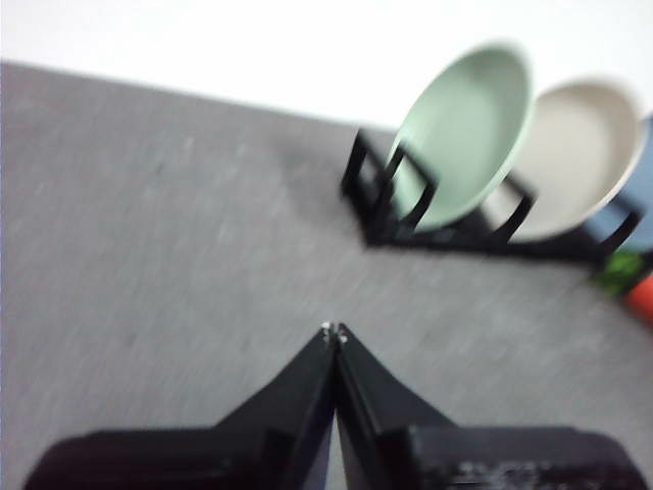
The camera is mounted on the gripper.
> The rack at (368, 194) sideways from the fingers: how far? Reply in plain English.
It's 3.7 centimetres right.
> Distance the end effector must still advance to draw level with the rack at (368, 194)? Reply in plain English.
Close to 36.1 centimetres.
